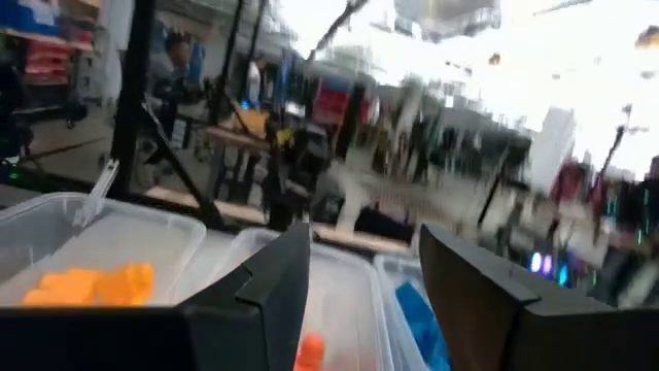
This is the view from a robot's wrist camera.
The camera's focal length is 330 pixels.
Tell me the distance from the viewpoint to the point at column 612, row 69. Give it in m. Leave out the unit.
3.28
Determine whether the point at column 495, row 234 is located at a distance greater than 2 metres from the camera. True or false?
true
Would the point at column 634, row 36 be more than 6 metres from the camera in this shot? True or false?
false
